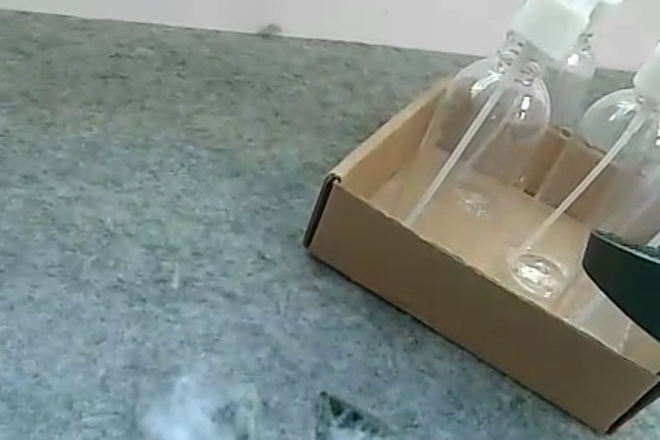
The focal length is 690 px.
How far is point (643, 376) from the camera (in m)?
0.252
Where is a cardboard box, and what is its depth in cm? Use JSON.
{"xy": [439, 270], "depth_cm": 27.5}
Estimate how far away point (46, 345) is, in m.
0.239
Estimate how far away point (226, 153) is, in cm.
34.7
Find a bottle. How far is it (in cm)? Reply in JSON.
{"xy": [491, 119], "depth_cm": 26.5}
